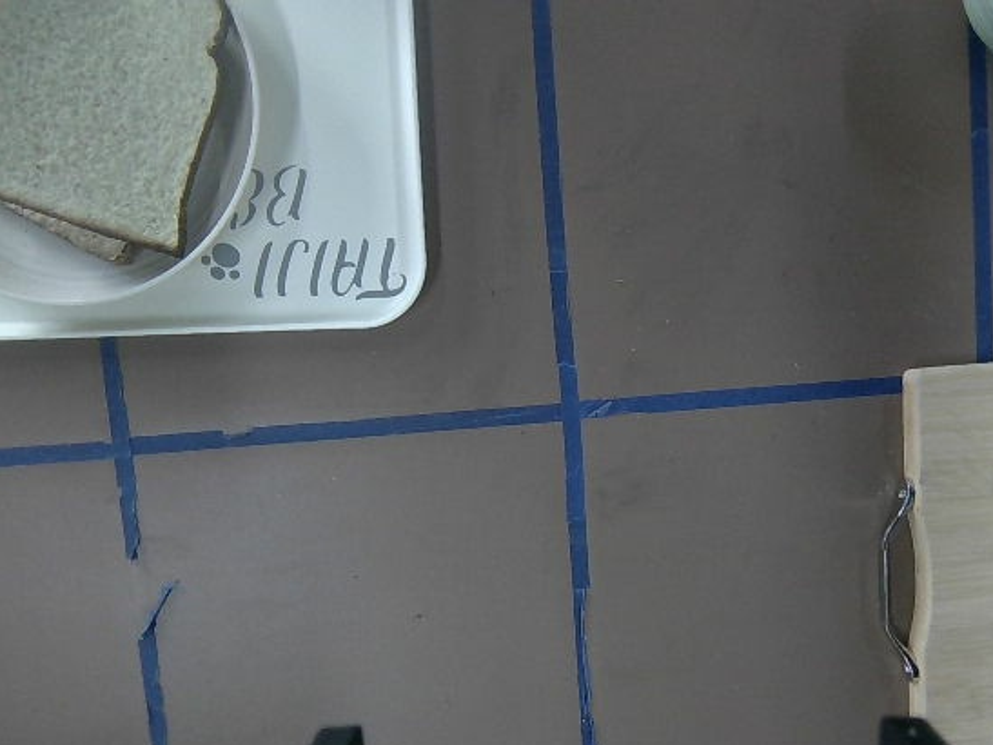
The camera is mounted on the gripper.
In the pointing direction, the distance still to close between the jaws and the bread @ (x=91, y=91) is 255 mm.
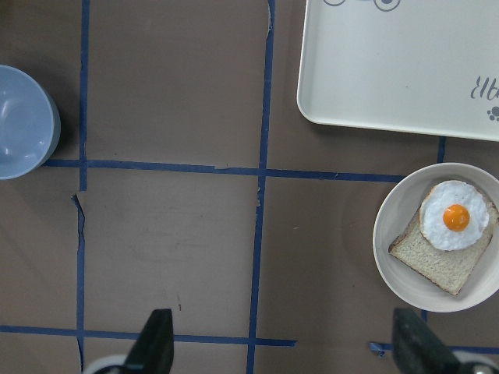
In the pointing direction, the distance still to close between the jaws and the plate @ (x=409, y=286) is 321 mm.
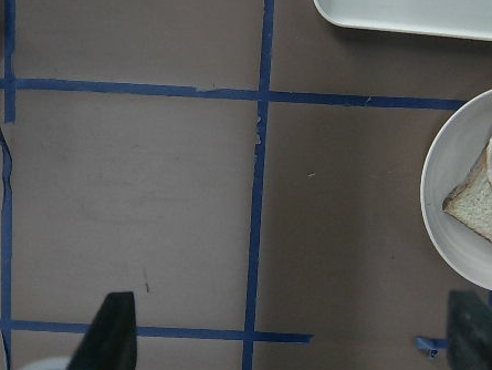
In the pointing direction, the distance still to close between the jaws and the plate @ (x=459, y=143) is 332 mm.
